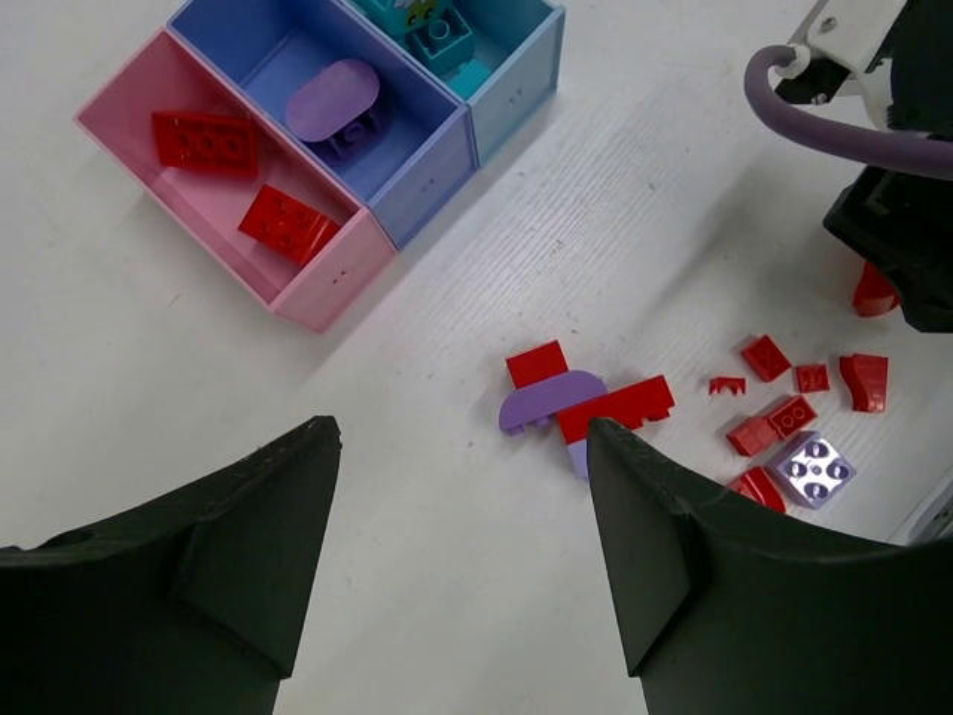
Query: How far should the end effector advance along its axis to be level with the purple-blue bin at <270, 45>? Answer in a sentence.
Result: Looking down the gripper's axis, the fingertips are behind the purple-blue bin at <270, 45> by 33 centimetres.
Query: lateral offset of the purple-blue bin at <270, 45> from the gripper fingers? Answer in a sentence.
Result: To be in line with the purple-blue bin at <270, 45>, the fingertips should slide 13 centimetres left.
